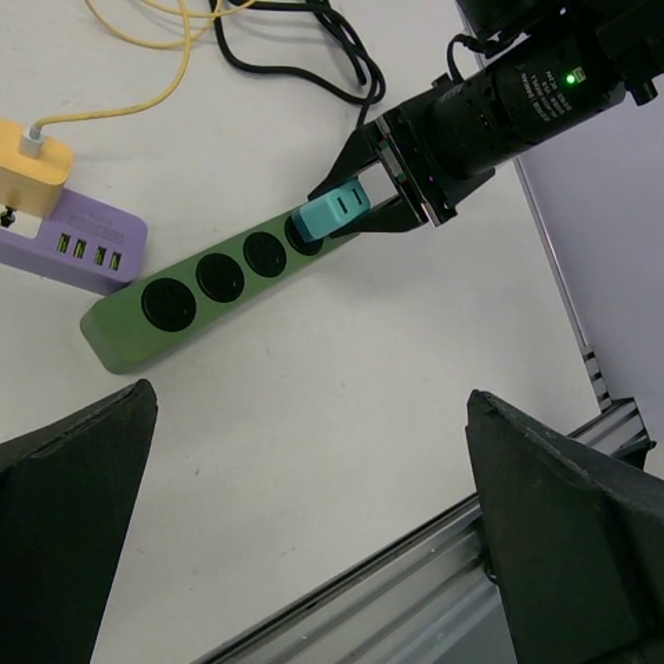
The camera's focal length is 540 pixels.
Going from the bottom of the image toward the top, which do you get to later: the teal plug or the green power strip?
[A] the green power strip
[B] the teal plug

B

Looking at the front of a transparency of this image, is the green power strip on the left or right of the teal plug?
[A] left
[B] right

A

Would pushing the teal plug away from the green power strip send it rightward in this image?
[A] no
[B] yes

B

